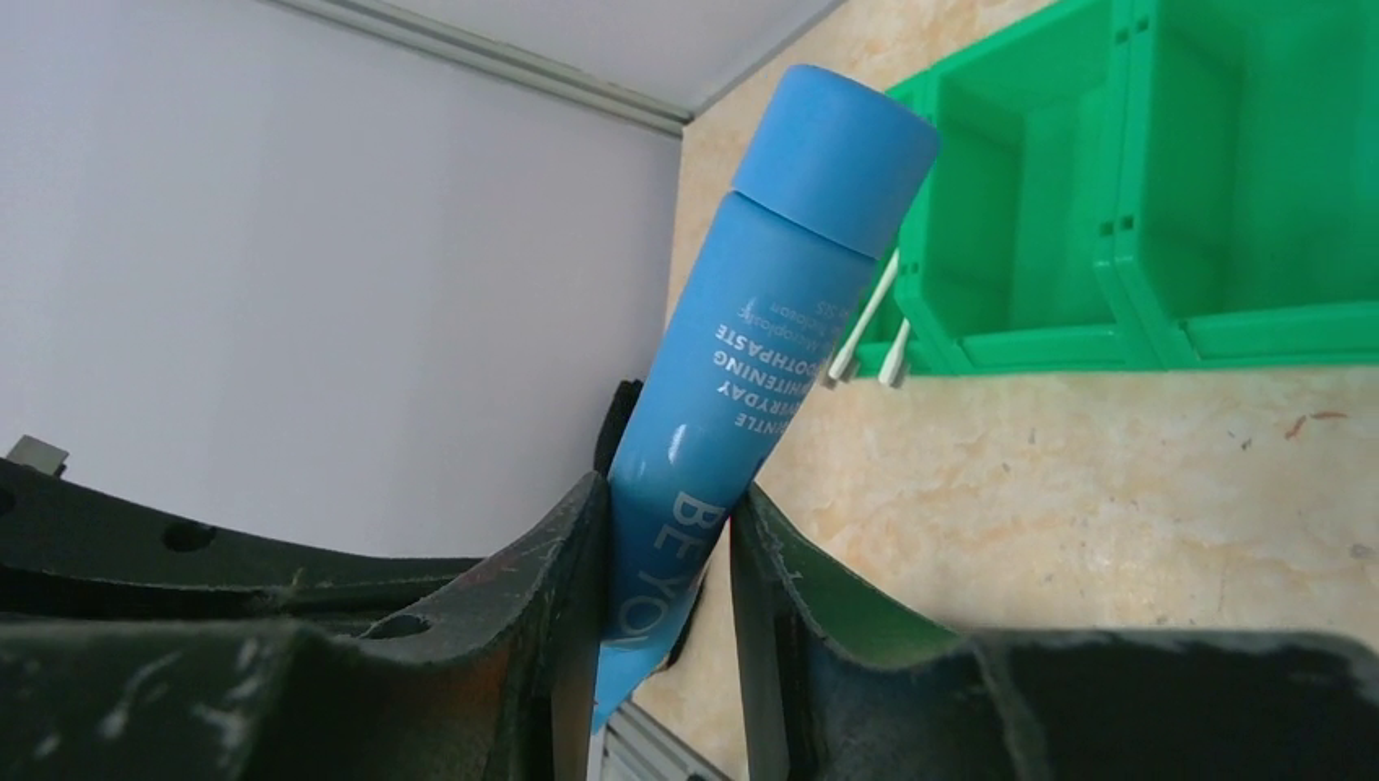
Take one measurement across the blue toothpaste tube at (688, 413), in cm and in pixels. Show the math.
True size ≈ 2.6 cm
Edge pixels: (642, 390), (770, 454)
Apparent size = √((770 − 642)² + (454 − 390)²) = 143 px
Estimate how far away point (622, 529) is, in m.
0.131
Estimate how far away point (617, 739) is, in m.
0.832
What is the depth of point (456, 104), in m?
0.796
